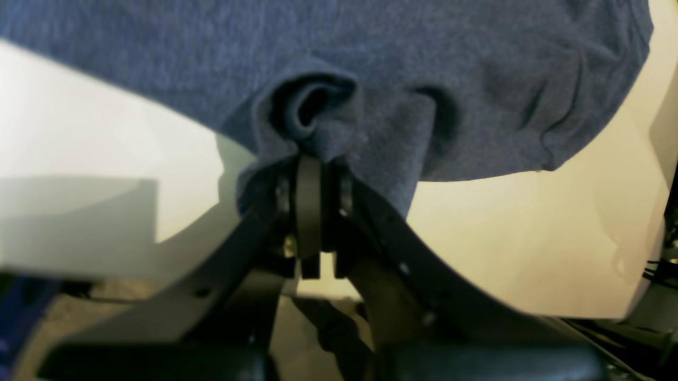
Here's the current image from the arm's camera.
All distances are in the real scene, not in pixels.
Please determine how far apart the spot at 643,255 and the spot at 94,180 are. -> ~54.8 centimetres
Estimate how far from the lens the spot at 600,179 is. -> ~24.8 centimetres
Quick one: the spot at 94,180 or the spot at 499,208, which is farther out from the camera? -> The spot at 499,208
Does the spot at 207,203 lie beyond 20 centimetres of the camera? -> No
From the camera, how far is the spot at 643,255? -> ~36.3 centimetres
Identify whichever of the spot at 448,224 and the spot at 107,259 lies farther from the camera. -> The spot at 448,224
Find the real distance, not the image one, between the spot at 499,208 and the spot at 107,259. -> ~21.4 centimetres
